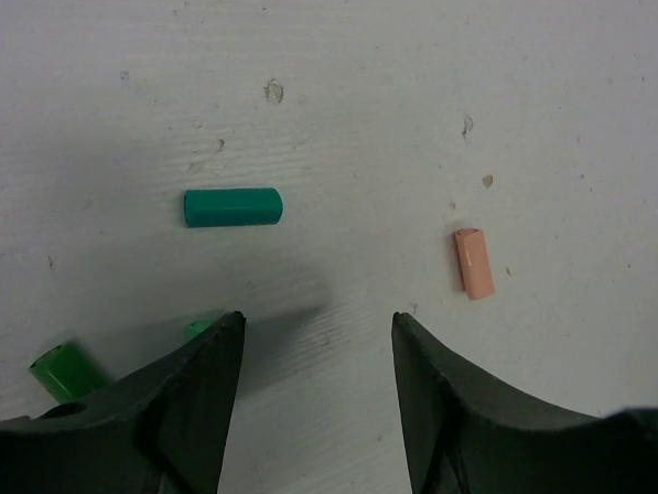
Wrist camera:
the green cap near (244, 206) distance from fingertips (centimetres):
4.6
